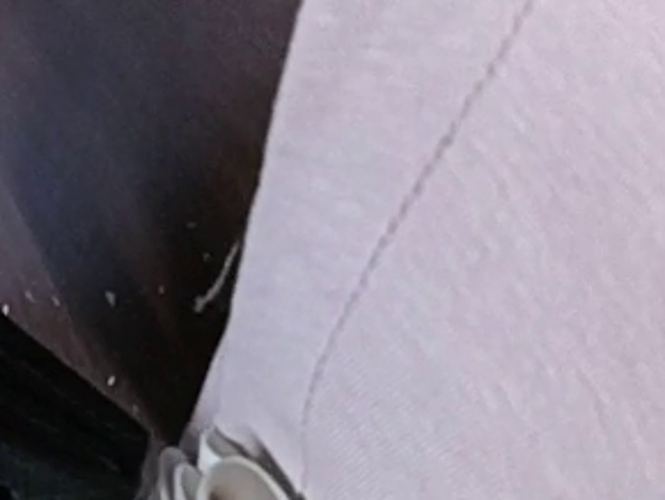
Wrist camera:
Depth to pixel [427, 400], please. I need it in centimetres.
7.6cm
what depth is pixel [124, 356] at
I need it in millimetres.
132mm
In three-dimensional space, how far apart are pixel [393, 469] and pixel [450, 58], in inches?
1.7in
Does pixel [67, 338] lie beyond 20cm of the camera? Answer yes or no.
no
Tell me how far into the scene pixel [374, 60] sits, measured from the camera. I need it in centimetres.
8.2cm
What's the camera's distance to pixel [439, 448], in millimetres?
75mm
